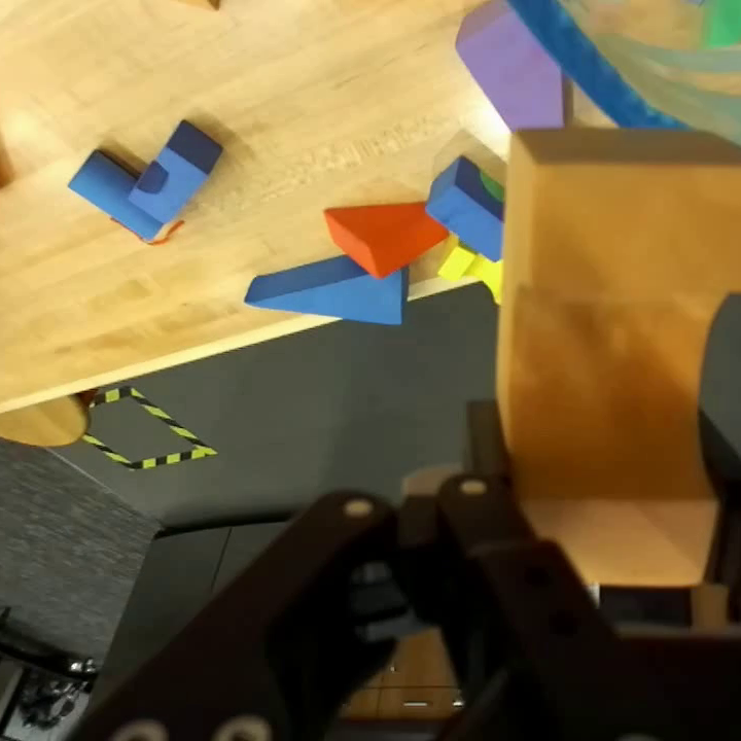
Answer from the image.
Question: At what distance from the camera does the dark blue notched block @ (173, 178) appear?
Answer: 58.6 centimetres

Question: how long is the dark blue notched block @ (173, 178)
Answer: 7.9 centimetres

